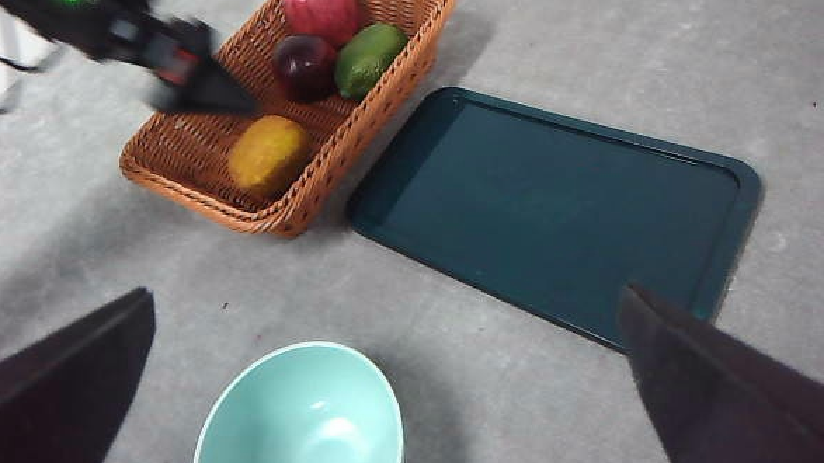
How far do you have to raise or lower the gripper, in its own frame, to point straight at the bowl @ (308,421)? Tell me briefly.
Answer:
It's 22.8 centimeters down in the gripper's frame.
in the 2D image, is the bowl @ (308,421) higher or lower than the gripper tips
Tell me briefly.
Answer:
The bowl @ (308,421) is lower in the 2D image.
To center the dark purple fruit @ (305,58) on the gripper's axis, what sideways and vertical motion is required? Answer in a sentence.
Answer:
It's 7.0 centimeters to the left and 4.8 centimeters down in the gripper's frame.
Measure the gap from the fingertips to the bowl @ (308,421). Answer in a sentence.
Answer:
Measured at the fingertips, my distance to the bowl @ (308,421) is 31.2 centimeters.
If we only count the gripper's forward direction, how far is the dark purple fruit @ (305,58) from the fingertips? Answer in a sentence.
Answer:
Counting only the direction the gripper points, the dark purple fruit @ (305,58) is ahead of the jaw tips by 43.6 centimeters.
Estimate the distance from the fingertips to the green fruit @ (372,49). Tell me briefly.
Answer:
The green fruit @ (372,49) lies roughly 43.1 centimeters from the fingertips.
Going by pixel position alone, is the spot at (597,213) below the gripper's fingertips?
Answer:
No.
